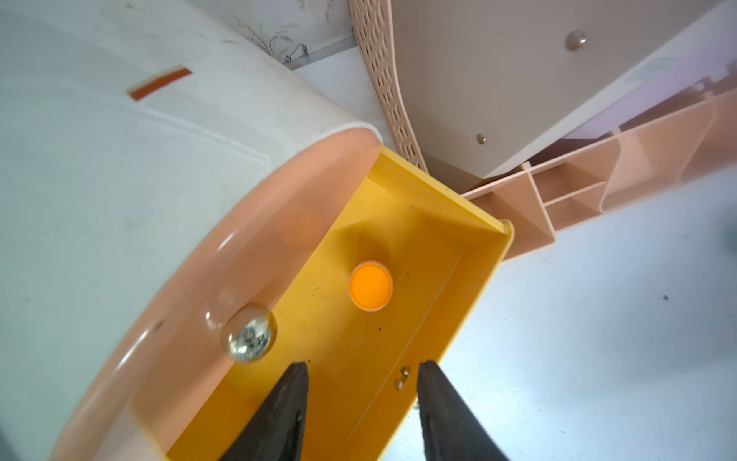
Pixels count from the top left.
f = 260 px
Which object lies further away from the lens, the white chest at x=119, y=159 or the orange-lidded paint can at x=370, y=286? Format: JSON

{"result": "orange-lidded paint can"}

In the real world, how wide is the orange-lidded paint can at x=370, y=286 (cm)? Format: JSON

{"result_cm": 3}

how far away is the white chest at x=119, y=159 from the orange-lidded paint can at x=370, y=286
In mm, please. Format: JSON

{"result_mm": 147}

